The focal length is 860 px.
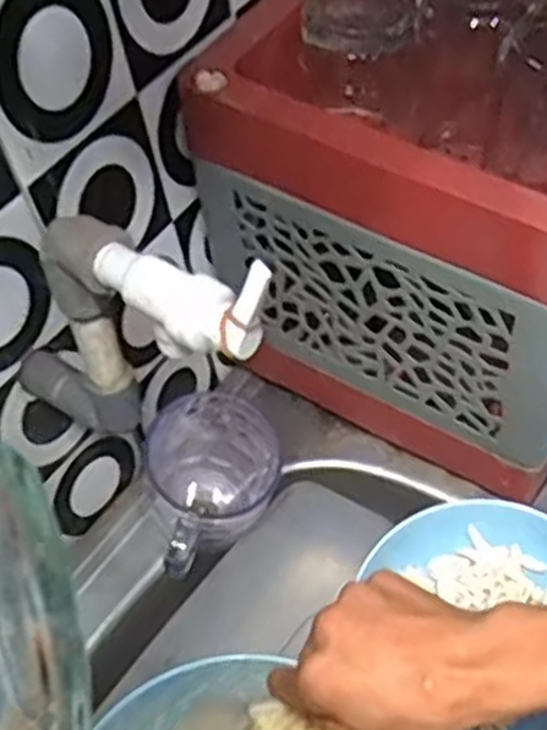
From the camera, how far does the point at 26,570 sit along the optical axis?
13.7 cm

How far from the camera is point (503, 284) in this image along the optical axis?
51.0 cm

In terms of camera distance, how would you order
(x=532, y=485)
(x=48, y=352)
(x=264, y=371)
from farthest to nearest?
(x=264, y=371)
(x=532, y=485)
(x=48, y=352)

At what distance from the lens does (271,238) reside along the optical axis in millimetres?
619

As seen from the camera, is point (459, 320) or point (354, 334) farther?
point (354, 334)

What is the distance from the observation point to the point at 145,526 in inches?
27.58

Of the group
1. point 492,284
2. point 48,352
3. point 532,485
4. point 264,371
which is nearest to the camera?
point 492,284

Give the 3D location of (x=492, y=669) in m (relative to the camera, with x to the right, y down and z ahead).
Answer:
(0.097, 0.135, 0.362)

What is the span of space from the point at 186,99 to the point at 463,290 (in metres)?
0.208

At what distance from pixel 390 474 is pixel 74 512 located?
255 millimetres

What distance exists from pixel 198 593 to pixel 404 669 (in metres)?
0.293

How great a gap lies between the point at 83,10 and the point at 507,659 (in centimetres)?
40.4

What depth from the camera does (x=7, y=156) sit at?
50.3 centimetres

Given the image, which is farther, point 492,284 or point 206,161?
point 206,161

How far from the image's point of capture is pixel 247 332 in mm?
395

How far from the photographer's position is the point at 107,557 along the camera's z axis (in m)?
0.691

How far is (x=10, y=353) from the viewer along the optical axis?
55.2 cm

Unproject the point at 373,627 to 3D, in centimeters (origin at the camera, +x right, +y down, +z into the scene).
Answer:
(4.6, 12.1, 38.4)

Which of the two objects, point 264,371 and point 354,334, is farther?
point 264,371

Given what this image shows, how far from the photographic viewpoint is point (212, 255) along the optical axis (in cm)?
68.0

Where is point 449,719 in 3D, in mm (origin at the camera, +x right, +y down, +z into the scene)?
(78, 159, 364)

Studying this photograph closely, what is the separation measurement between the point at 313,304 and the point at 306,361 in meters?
0.065

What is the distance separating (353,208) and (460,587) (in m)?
0.258
